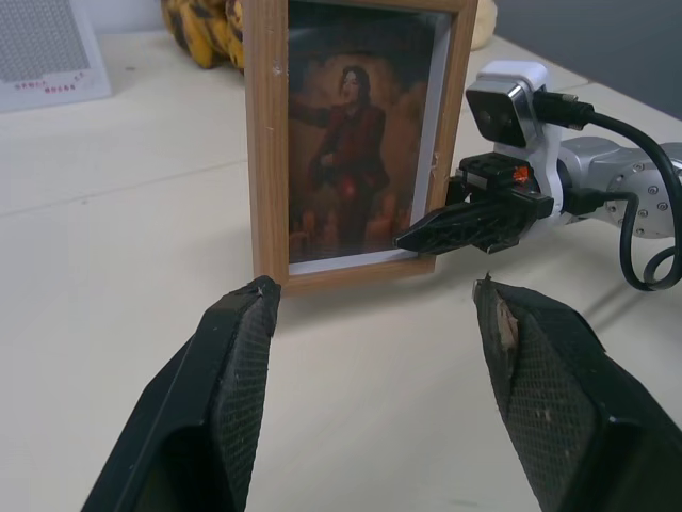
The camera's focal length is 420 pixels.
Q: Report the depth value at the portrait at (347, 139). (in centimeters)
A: Approximately 22.3 cm
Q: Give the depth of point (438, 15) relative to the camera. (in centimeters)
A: Approximately 20.9 cm
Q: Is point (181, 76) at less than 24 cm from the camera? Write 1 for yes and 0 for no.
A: 0
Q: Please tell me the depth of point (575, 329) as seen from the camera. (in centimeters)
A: Approximately 7.2 cm
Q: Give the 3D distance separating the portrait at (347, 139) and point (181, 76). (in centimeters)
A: Approximately 39.2 cm
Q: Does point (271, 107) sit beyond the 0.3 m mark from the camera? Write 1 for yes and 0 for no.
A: 0
